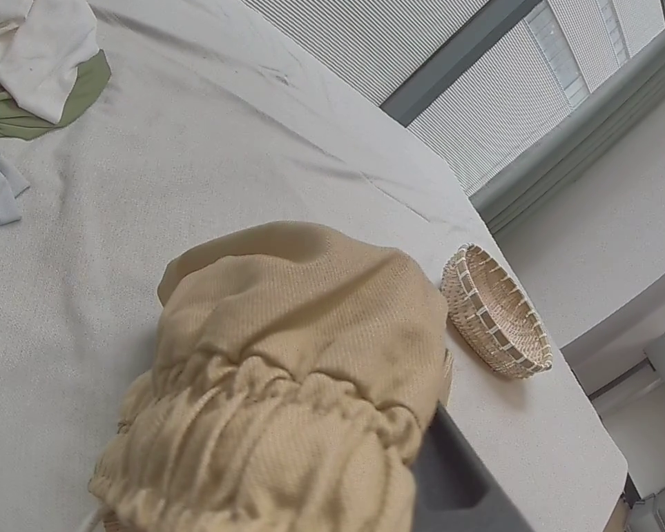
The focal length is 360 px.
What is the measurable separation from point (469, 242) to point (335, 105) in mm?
538

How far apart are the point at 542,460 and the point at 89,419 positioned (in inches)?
23.70

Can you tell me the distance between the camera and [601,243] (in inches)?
62.39

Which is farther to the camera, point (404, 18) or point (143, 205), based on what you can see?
point (404, 18)

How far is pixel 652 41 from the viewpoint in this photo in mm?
1145

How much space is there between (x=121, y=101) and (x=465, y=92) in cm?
141.7

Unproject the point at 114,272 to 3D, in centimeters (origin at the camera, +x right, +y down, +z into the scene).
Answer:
(-16.4, 1.1, 25.3)

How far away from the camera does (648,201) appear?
1413 mm

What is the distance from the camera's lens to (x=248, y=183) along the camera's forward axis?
42.7cm

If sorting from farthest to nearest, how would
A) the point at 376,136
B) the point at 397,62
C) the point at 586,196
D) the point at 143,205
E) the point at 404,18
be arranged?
the point at 586,196 → the point at 397,62 → the point at 404,18 → the point at 376,136 → the point at 143,205

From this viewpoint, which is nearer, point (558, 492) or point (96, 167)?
point (96, 167)

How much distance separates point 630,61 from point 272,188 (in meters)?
1.99

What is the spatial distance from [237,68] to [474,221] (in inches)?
38.07

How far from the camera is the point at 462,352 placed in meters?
0.53

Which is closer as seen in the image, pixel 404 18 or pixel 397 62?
pixel 404 18

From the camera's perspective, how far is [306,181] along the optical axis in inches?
20.65

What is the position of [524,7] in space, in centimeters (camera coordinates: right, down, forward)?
(75.2, -99.4, 103.5)

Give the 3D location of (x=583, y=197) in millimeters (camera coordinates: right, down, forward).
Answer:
(1404, -330, 1683)

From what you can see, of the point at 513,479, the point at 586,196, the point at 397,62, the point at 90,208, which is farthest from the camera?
the point at 586,196

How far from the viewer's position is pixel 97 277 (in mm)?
241

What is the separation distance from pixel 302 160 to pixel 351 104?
1.792 feet

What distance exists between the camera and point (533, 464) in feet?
1.54

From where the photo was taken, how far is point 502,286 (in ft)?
2.38
